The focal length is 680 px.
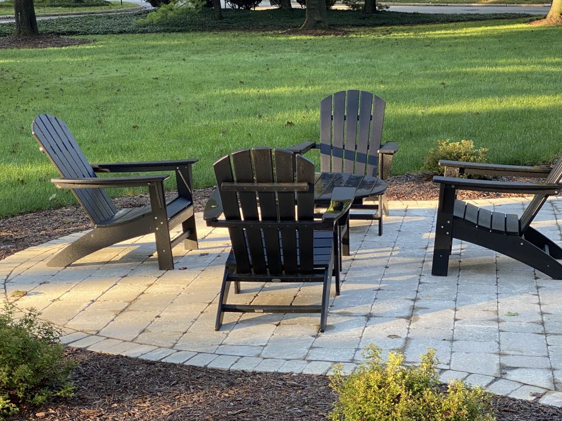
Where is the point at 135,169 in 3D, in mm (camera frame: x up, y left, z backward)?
(352, 1249, -5905)

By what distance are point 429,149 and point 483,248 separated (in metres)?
2.83

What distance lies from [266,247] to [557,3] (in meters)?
25.5

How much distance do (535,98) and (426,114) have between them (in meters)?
2.39

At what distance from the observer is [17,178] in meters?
8.57

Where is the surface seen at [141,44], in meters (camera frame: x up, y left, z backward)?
(5.94, 4.99, -24.48)

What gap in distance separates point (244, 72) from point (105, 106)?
4.72m

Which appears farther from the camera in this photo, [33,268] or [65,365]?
[33,268]

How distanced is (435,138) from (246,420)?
24.1ft

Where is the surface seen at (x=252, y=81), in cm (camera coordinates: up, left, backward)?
(297, 65, -1572)

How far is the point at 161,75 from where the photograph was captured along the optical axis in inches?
678

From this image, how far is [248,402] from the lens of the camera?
342 centimetres

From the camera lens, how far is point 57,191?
8.02 meters

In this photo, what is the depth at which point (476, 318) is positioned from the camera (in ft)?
14.2

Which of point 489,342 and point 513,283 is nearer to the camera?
point 489,342

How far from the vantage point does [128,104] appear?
1346 centimetres

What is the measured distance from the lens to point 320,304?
4677 millimetres

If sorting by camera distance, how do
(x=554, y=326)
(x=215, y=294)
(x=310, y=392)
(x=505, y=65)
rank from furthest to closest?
1. (x=505, y=65)
2. (x=215, y=294)
3. (x=554, y=326)
4. (x=310, y=392)

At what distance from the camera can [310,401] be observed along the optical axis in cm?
339

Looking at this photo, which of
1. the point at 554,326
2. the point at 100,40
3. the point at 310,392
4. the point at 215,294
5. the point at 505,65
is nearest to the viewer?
the point at 310,392

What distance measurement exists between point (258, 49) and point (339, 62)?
4769 millimetres

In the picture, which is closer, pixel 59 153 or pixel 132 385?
pixel 132 385

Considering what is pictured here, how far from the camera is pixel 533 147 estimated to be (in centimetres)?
897
